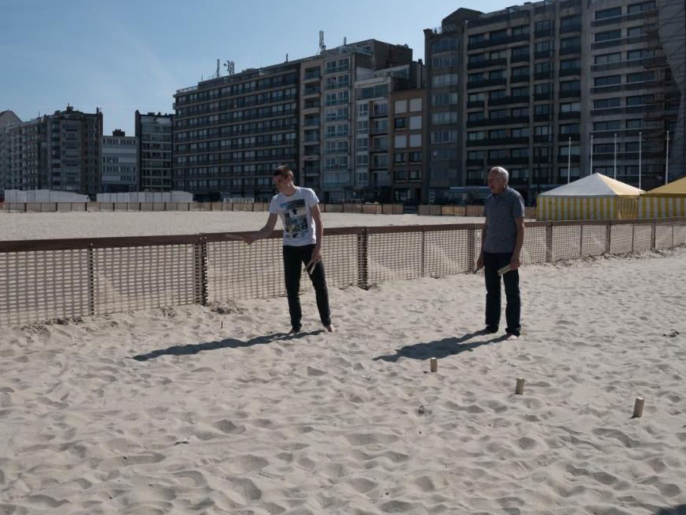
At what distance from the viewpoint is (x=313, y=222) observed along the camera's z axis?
7.29m

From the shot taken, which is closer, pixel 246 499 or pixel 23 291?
pixel 246 499

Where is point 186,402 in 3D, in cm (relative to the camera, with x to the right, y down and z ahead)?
(-119, 110, 519)

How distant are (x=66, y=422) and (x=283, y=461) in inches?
66.7

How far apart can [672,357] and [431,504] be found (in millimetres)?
4192

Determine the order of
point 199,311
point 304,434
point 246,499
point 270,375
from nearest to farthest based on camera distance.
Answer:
point 246,499 → point 304,434 → point 270,375 → point 199,311

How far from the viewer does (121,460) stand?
160 inches

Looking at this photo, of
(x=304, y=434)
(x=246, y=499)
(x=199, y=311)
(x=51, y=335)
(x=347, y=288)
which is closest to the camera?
(x=246, y=499)

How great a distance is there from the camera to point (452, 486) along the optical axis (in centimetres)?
368

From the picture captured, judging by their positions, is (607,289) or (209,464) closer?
(209,464)

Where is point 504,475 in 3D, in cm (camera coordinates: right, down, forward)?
(92, 124, 381)

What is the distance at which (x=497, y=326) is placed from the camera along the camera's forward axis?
7751 mm

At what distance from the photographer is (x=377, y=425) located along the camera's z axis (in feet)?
15.3

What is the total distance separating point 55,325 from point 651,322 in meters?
7.14

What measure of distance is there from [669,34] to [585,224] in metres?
66.2

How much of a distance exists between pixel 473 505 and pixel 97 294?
5.98 meters

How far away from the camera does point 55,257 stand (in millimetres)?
8050

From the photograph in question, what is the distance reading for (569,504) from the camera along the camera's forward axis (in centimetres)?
345

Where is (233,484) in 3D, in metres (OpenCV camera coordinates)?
(-0.60, 1.24, 3.74)

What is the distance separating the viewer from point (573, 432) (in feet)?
14.8

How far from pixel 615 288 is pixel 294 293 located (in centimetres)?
672

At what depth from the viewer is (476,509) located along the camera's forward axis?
3405 mm

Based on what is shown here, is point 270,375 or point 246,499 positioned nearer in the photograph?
point 246,499
